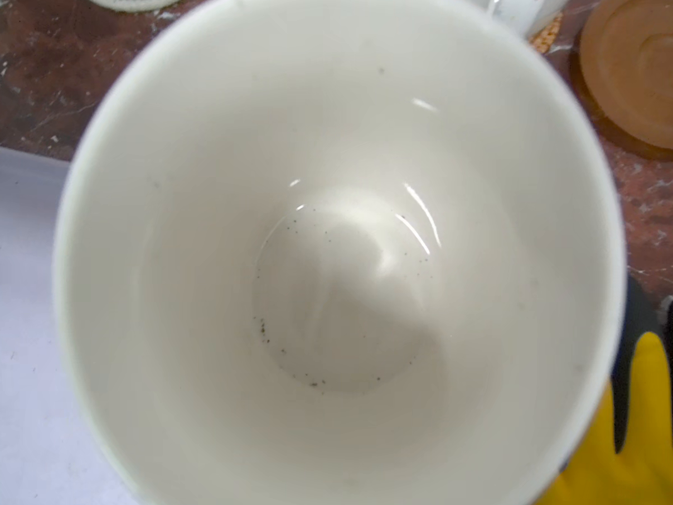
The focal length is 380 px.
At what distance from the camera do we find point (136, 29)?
0.261 m

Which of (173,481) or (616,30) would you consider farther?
(616,30)

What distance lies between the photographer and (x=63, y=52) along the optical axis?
0.258 metres

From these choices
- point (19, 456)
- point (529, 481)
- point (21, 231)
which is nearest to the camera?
point (529, 481)

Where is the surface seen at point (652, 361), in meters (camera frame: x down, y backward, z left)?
(0.047, -0.167, -0.145)

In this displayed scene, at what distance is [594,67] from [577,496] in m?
0.221

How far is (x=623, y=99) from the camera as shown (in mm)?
223

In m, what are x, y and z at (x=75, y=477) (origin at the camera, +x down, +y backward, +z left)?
(0.107, -0.187, 0.132)

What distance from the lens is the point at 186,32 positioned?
0.062m

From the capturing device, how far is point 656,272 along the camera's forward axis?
8.10 inches

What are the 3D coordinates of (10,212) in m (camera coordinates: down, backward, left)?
(-0.021, -0.226, 0.190)

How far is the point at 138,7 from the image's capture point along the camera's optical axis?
257 millimetres

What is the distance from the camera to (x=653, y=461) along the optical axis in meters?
0.158

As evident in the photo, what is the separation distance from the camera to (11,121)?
246mm

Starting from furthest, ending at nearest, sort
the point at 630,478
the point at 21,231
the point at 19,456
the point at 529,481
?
the point at 21,231 > the point at 19,456 > the point at 630,478 > the point at 529,481

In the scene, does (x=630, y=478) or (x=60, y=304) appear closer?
(x=60, y=304)

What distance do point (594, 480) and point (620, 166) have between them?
0.539 feet

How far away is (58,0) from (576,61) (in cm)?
33.8

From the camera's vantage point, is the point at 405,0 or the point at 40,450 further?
the point at 40,450

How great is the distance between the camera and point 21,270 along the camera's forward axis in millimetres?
217

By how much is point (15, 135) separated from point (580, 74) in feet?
1.135

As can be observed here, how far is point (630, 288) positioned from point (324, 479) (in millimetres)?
191

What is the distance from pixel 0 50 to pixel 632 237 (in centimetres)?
40.6
